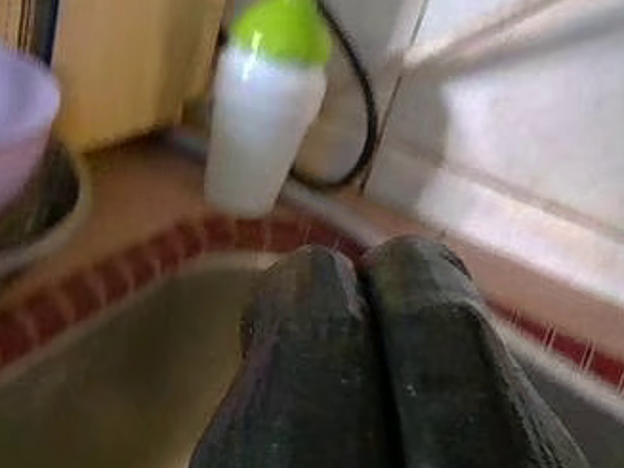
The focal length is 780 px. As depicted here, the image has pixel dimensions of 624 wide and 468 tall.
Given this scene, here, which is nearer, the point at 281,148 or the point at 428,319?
the point at 428,319

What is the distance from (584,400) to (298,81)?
19.2 cm

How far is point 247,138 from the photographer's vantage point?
36.2 cm

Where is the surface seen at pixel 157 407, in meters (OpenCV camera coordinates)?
(-0.072, 0.081, 0.361)

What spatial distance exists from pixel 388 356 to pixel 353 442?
13 millimetres

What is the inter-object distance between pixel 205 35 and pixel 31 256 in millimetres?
226

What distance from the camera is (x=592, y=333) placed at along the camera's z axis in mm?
385

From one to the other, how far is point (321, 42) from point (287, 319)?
0.300 m

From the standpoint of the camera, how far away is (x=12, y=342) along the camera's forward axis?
25.6 cm

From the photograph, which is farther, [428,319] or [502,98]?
[502,98]

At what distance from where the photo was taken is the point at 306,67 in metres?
0.352

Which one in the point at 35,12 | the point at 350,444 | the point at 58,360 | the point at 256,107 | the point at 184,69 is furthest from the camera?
the point at 184,69

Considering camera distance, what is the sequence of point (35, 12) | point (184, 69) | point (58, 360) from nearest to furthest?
point (58, 360)
point (35, 12)
point (184, 69)

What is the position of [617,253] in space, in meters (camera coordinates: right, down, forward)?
(0.164, 0.010, 0.420)

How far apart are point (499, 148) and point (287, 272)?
1.179 ft

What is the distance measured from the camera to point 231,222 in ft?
1.237

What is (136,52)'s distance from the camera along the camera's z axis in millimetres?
353

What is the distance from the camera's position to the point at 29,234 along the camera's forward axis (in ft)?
0.891

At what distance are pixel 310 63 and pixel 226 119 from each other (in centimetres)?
4.7

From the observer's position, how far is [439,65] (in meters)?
0.424

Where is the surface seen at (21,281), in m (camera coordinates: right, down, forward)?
(-0.104, 0.017, 0.275)

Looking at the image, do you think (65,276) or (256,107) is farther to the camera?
(256,107)

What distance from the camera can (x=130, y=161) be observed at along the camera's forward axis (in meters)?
0.397
